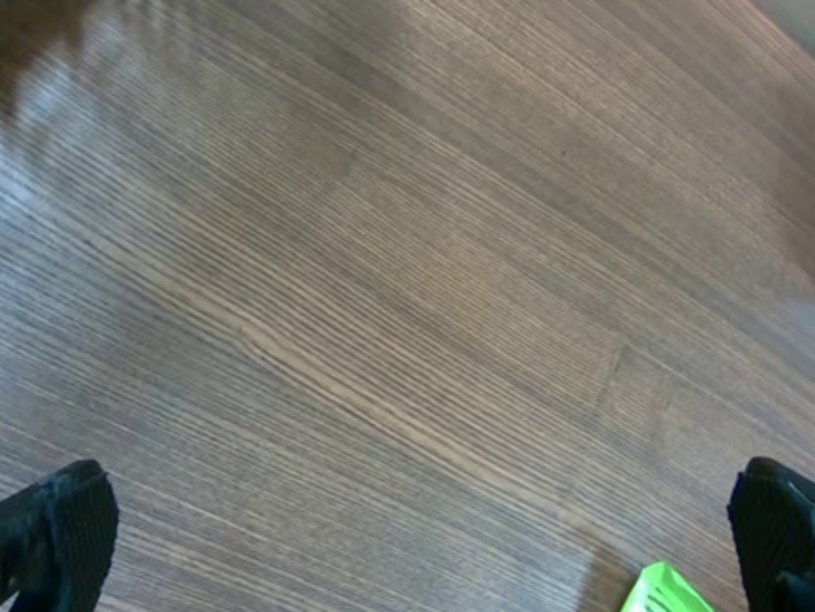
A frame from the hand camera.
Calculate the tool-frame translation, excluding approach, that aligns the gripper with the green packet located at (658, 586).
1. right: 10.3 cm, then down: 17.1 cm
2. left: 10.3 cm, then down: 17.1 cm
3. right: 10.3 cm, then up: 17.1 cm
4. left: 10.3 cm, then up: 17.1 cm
1.
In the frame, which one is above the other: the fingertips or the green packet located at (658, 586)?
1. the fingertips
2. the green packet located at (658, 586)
1.
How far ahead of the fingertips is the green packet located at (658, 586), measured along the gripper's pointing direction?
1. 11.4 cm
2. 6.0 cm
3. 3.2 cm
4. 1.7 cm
1.
